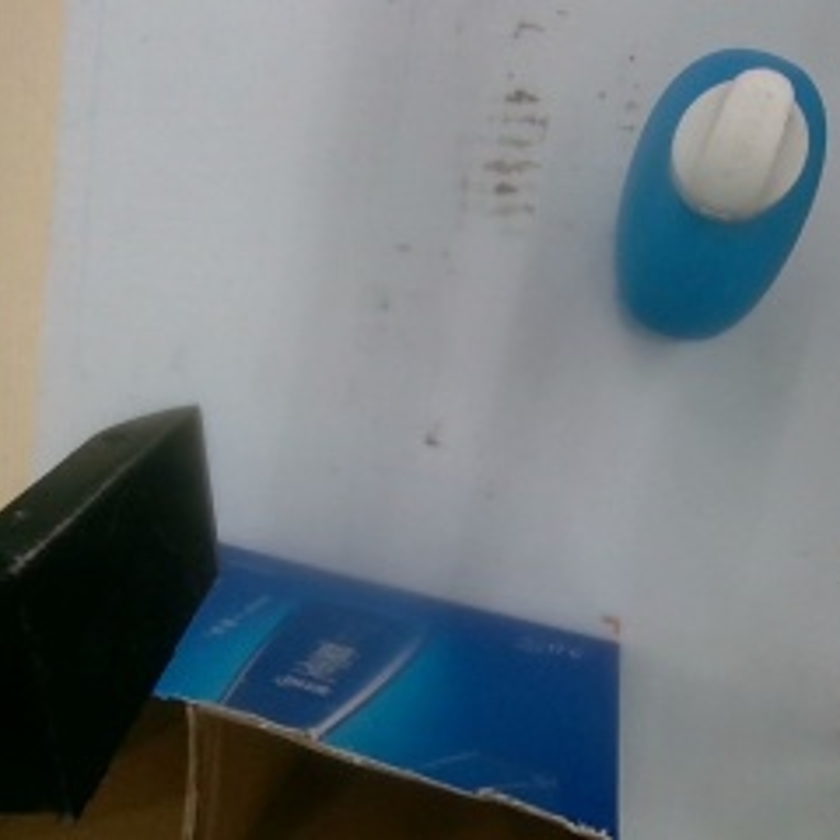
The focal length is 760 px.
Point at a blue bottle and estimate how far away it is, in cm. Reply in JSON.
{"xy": [729, 155], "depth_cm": 18.6}
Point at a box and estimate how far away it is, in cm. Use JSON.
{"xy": [404, 715], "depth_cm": 28.7}
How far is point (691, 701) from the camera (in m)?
0.395
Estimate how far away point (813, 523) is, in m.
0.373
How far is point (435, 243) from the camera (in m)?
0.395
